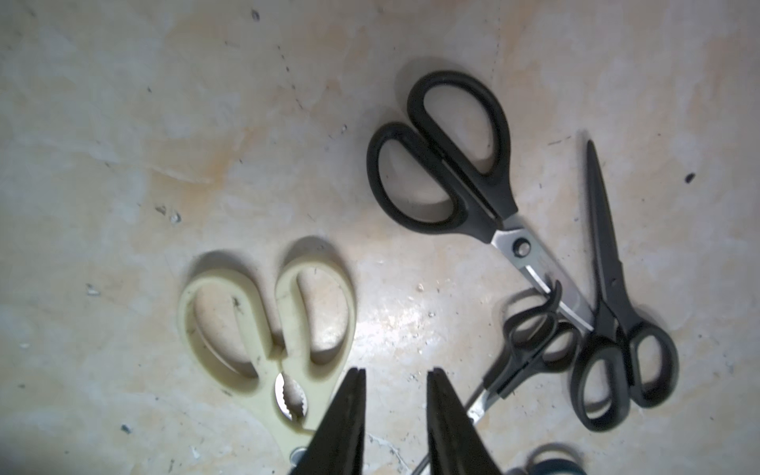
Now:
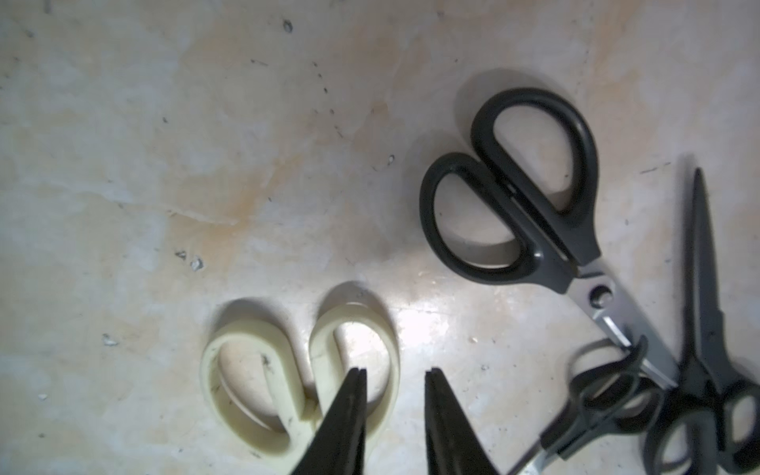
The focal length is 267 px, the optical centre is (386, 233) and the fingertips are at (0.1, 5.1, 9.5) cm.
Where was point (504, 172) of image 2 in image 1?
[434, 139]
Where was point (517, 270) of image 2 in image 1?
[451, 223]
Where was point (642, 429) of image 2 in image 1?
[566, 368]
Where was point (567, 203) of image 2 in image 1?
[489, 168]
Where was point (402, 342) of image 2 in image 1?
[358, 290]
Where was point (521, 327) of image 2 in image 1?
[460, 278]
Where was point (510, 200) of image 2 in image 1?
[441, 162]
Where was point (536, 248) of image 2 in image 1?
[464, 203]
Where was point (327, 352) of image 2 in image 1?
[290, 295]
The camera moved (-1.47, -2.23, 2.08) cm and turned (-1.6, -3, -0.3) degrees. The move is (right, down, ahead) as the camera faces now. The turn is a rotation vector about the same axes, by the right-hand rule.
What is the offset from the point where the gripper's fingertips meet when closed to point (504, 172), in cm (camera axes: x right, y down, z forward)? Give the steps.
In image 1: (434, 139)
Lens distortion: small
Corrected for the turn = (434, 139) rotated by (1.6, 3, 0.3) degrees = (450, 130)
Disparity in x = 450 - 504 = -54 px
Pixels from centre = 450 - 386 = 64 px
Depth = (focal length * move right - pixels from centre * move ahead) / disparity = (267 * (-1.47) - 64 * 2.08) / (-54) = (-392.49 - 133.12) / (-54) = -525.61 / (-54) = 9.7 cm
Right of the camera = (x - centre x) * depth / focal length = (504 - 386) * 9.7 / 267 = 4.3 cm
Down from the camera = (y - centre y) * depth / focal length = (172 - 233) * 9.7 / 267 = -2.2 cm
Offset = (right, down, depth) - fingertips = (4.3, -2.2, 9.7) - (0.1, 5.1, 9.5) = (4.2, -7.3, 0.2) cm
Between the fingers? no
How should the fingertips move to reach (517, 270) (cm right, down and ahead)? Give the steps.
In image 1: (451, 223)
Lens distortion: small
Corrected for the turn = (451, 223) rotated by (1.6, 3, 0.3) degrees = (466, 216)
Disparity in y = 216 - 270 = -54 px
Pixels from centre = 216 - 233 = -17 px
Depth = (focal length * move down - pixels from centre * move ahead) / disparity = (267 * (-2.23) - (-17) * 2.08) / (-54) = (-595.41 - (-35.36)) / (-54) = -560.05 / (-54) = 10.4 cm
Right of the camera = (x - centre x) * depth / focal length = (517 - 386) * 10.4 / 267 = 5.1 cm
Down from the camera = (y - centre y) * depth / focal length = (270 - 233) * 10.4 / 267 = 1.4 cm
Offset = (right, down, depth) - fingertips = (5.1, 1.4, 10.4) - (0.1, 5.1, 9.5) = (5.0, -3.7, 0.9) cm
Between the fingers? no
